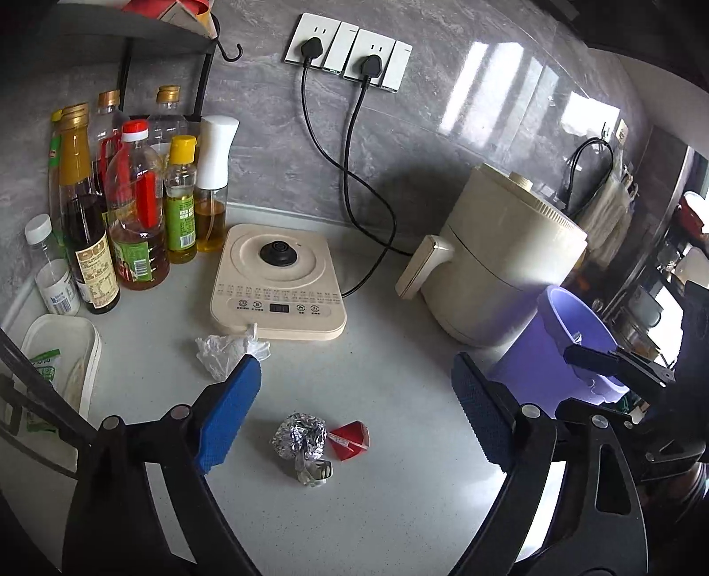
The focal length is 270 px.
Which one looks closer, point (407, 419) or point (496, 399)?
point (496, 399)

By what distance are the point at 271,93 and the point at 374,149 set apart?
191 mm

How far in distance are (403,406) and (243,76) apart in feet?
1.645

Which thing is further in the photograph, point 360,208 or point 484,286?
point 360,208

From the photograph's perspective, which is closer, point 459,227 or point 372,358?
point 372,358

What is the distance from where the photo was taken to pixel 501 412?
0.224ft

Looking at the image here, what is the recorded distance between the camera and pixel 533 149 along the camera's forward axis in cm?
42.9

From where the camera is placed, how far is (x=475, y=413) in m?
0.082

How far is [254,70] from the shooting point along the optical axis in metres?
0.288

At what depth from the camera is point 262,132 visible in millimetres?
358

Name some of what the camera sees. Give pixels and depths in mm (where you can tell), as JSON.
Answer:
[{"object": "crumpled white tissue", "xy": [226, 352], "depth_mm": 246}, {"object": "white tray", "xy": [58, 355]}, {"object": "crumpled foil ball", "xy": [299, 437], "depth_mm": 204}, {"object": "cream air fryer", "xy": [501, 266], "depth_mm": 325}, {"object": "red wrapper", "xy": [350, 441], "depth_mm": 241}, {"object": "clear plastic scrap", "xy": [315, 472]}]

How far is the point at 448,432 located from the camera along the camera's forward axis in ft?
0.924

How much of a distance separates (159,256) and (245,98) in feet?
0.850

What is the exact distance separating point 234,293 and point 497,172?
38.9 cm

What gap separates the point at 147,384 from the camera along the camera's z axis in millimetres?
208

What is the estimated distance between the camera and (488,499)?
0.705 ft

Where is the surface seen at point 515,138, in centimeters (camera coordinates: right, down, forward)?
(31.8, -28.6, 41.2)

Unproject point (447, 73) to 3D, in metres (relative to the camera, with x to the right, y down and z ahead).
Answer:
(0.153, -0.343, 0.328)
